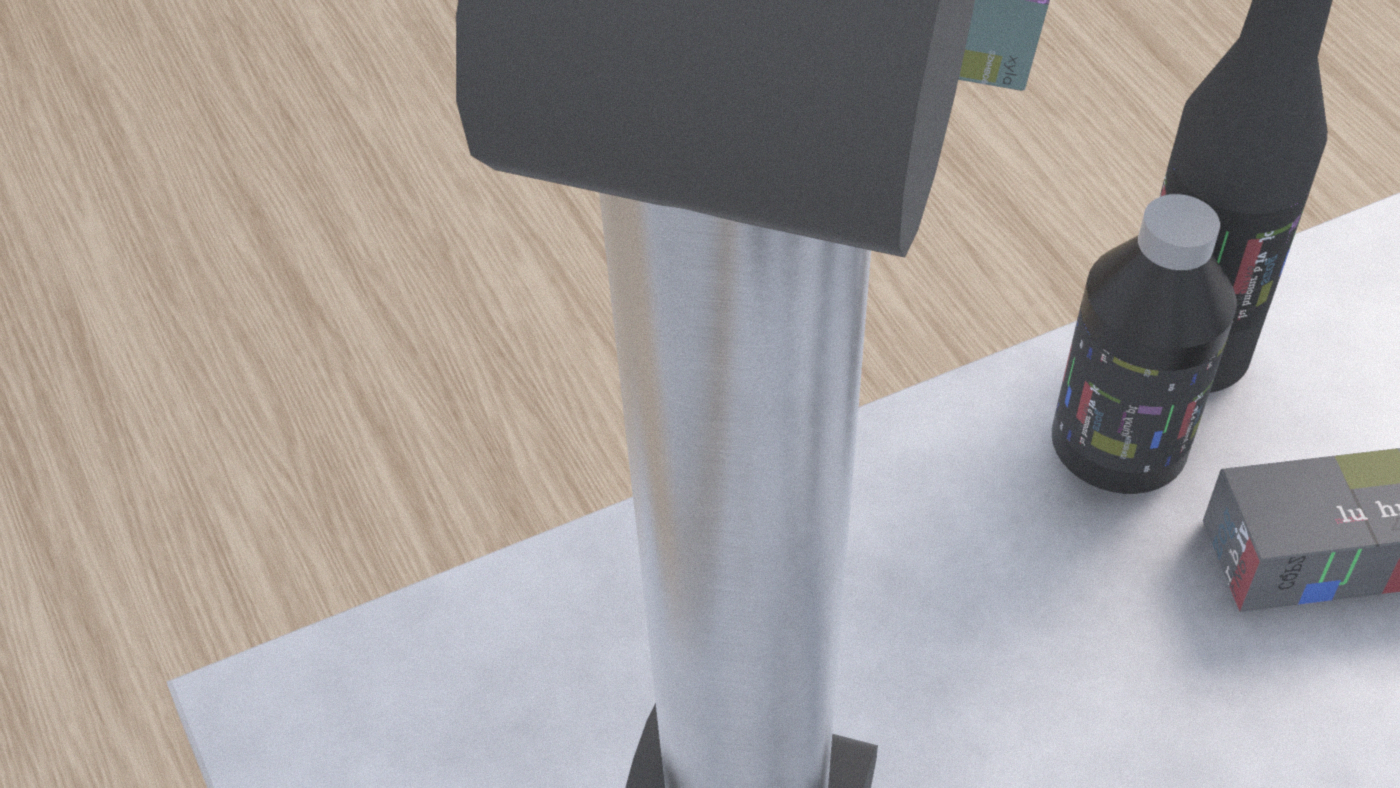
Any idea how far pixel 1149,322 is from the bottle seen at 1145,351 (m)? Format: JSON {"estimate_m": 0.013}
I want to know how far pixel 1178,408 is from pixel 1146,190. Report lengths in m. Format: JSON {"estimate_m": 1.404}
With pixel 733,514 as zero, what's the depth of pixel 1178,408 (m)? Format: JSON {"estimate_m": 0.408}
From this vantage point, how far off is the bottle seen at 1145,351 (m)? Format: JSON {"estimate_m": 0.789}
